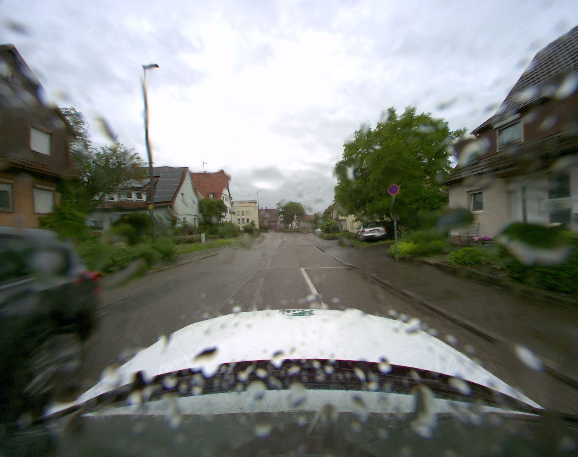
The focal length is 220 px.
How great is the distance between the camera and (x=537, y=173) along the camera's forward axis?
7001mm

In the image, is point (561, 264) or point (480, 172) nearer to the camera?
point (561, 264)

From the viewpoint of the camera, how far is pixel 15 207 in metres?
10.5

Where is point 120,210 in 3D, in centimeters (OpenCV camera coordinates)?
(-1693, -165, 2123)

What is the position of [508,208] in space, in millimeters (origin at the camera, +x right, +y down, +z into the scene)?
(7842, -687, 7861)

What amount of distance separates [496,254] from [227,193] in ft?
144

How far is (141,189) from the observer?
21.4m

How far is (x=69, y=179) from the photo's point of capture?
10.5 metres

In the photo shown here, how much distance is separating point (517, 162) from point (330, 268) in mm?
7072

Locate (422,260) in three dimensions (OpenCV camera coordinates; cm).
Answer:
(450, 116, 751)

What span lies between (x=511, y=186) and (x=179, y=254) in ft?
44.1

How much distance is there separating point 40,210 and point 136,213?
11.4 m

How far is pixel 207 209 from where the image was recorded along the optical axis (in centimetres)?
2838

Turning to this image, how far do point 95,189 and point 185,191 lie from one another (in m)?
11.6

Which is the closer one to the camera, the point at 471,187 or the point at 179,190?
the point at 471,187

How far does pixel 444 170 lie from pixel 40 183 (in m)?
21.4

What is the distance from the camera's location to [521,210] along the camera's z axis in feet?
24.9

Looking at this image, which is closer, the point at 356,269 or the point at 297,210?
the point at 356,269

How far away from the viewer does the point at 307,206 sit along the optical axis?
5982 centimetres

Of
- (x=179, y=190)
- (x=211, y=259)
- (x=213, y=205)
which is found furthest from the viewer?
(x=213, y=205)

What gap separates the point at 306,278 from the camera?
263 inches

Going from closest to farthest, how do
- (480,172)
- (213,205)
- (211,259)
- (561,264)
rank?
(561,264) < (480,172) < (211,259) < (213,205)

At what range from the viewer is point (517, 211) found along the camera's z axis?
7.70m
